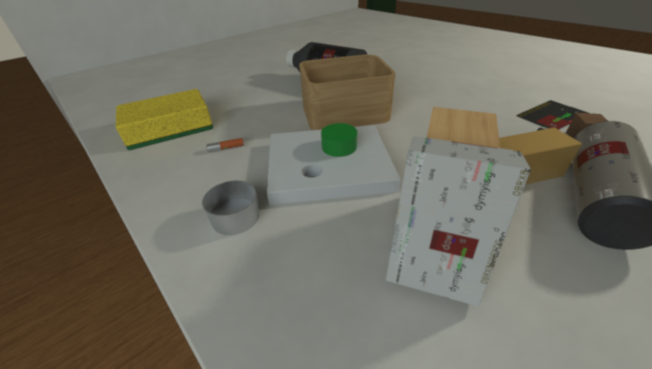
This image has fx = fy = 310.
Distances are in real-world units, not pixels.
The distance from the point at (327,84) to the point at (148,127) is 232 mm.
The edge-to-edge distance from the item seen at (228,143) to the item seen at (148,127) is 50 mm.
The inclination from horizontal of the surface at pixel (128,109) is 0 degrees.
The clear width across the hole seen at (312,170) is 22 mm.
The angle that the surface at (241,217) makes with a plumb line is 3 degrees.
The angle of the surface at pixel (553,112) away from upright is 90 degrees.
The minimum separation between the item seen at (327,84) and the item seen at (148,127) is 131 mm.
